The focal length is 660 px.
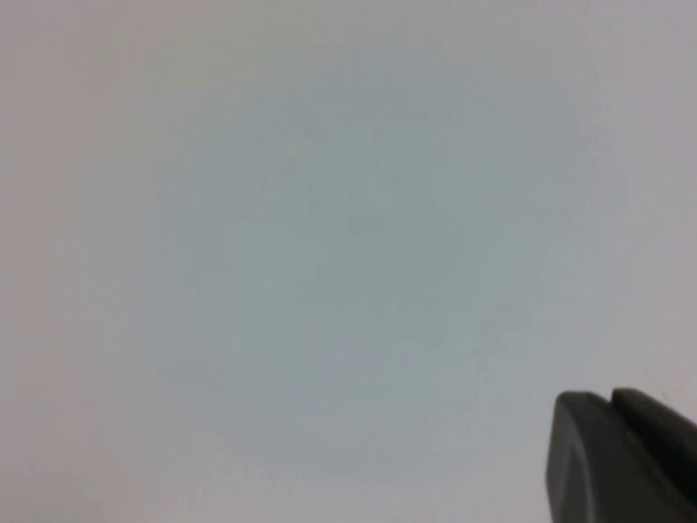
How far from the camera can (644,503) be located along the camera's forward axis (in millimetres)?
76

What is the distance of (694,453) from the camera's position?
8.8cm

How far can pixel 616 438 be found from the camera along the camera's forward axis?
0.300 feet

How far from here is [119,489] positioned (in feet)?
1.51

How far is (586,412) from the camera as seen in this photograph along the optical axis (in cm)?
10.0

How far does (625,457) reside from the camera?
3.39 inches

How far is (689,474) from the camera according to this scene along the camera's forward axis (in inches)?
3.39
